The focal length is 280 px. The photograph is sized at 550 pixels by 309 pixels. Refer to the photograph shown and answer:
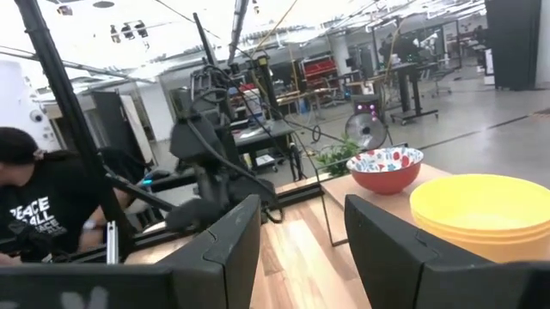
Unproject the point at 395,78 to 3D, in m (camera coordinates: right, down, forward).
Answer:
(2.151, -1.395, 4.986)

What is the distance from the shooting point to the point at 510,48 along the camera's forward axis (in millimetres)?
4749

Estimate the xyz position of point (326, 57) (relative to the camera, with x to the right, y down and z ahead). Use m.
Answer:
(0.887, -1.736, 4.917)

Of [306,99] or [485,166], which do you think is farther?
[306,99]

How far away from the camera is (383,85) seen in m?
5.012

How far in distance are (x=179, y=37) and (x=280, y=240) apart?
469.7cm

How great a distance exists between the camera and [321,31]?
15.778 feet

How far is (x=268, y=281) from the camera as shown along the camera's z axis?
0.544 metres

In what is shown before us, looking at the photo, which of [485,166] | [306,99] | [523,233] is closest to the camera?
[523,233]

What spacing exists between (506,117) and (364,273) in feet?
16.143

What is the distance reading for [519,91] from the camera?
4897 millimetres

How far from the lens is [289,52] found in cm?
485.0

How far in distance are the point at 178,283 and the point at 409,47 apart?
5.802 m

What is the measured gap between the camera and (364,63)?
495.9 cm

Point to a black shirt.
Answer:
[39,210]

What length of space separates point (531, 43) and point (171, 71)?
5.953 meters

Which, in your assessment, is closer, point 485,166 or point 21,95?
point 485,166

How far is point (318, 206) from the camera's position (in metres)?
0.803
